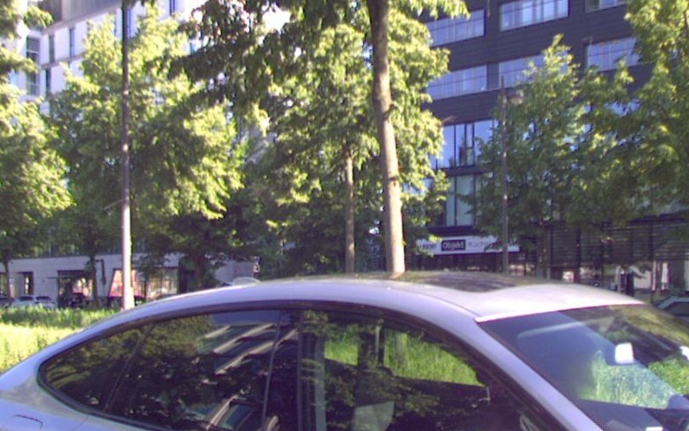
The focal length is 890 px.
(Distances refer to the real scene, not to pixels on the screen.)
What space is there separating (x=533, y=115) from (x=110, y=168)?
15847 millimetres

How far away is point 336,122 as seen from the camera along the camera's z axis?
88.1 ft

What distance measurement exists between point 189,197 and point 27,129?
957 cm

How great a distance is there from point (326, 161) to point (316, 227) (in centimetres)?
1183

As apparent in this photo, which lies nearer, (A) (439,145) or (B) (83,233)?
(A) (439,145)

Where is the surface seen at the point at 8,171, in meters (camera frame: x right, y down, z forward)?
(-14.34, -1.77, 37.61)

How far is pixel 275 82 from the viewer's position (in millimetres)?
11164

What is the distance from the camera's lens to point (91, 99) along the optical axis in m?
31.4

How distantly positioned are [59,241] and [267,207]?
57.4ft

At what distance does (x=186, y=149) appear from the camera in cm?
3004

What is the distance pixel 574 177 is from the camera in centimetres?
3382

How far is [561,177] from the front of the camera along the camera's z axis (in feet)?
107

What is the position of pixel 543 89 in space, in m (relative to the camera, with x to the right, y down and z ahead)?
(7.45, -4.54, 33.69)

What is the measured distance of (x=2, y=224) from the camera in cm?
3731

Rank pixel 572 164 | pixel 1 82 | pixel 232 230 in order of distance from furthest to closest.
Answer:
1. pixel 232 230
2. pixel 572 164
3. pixel 1 82

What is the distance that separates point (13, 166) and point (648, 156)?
89.0ft

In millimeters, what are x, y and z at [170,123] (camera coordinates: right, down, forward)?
(-5868, -2943, 29772)

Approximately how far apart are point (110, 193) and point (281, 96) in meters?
20.0

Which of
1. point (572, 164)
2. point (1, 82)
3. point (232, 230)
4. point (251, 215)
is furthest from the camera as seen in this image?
point (232, 230)

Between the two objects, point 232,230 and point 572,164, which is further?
point 232,230

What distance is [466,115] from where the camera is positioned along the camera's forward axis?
52.2 metres

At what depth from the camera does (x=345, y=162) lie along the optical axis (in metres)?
25.5
